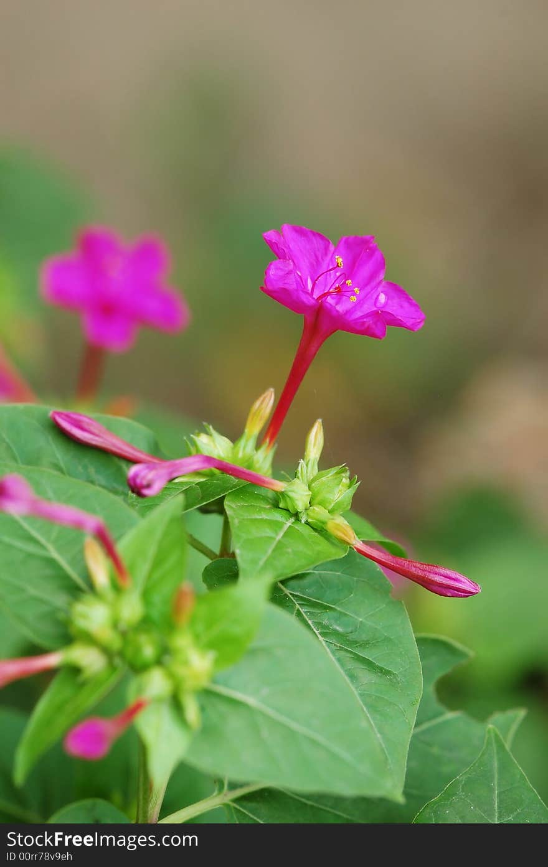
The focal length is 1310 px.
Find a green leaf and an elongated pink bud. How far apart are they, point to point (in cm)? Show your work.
Green leaf: pixel (425, 759), depth ≈ 25.6 cm
Elongated pink bud: pixel (185, 467), depth ≈ 22.4 cm
Offset in the image plane ≈ 7.3 cm
Depth offset = 25.6 - 22.4 = 3.2 cm
Total distance = √(offset in the image plane² + depth offset²) = √(7.3² + 3.2²) = 8.0 cm
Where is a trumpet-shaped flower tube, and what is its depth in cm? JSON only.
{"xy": [330, 295], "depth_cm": 24.3}
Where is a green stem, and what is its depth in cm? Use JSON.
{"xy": [210, 804], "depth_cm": 23.9}
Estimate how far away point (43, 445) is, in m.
0.234
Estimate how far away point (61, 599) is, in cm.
20.4
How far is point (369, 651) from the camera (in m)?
0.219
